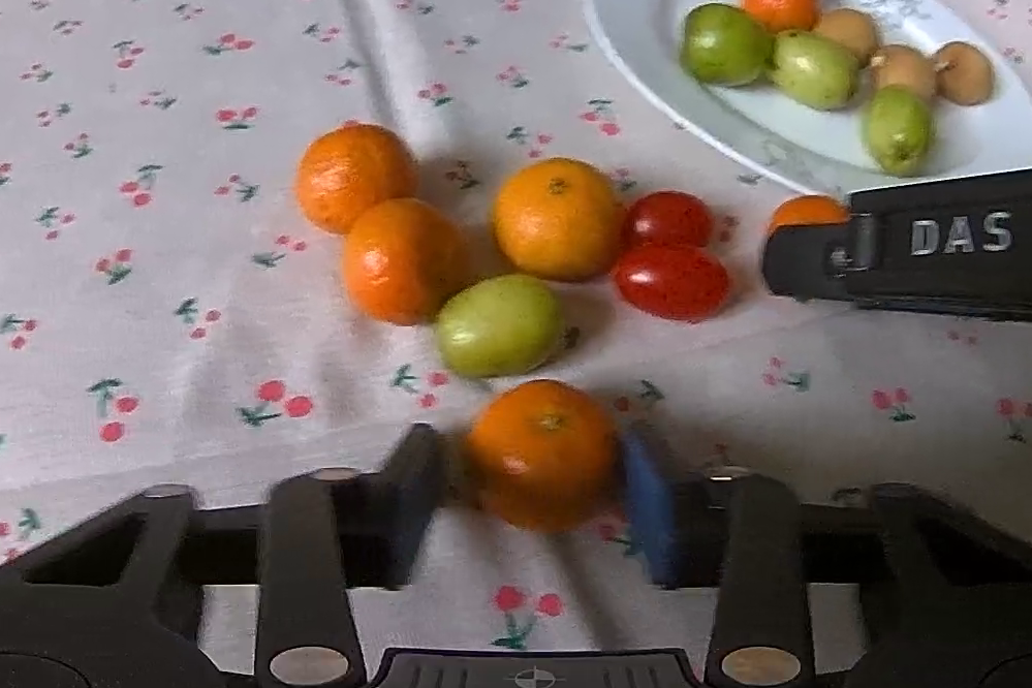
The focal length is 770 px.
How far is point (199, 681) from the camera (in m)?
0.055
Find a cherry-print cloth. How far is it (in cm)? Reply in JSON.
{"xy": [57, 284], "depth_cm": 18.3}
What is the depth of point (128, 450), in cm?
15.6
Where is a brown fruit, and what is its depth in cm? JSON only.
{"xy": [963, 65], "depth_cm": 27.5}
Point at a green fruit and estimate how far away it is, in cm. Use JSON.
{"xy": [504, 326], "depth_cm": 17.3}
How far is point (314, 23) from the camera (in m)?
0.274
